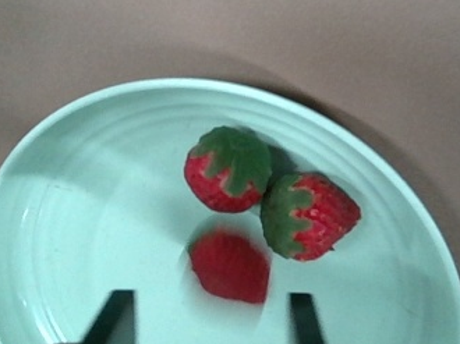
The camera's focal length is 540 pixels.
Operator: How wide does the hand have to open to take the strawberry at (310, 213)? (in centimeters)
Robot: ~2.9 cm
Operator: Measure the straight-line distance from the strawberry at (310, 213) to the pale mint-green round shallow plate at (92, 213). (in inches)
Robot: ~4.0 in
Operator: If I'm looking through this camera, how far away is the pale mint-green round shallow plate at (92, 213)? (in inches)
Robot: ~9.3 in
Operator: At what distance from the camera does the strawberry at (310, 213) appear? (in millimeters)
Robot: ~184 mm
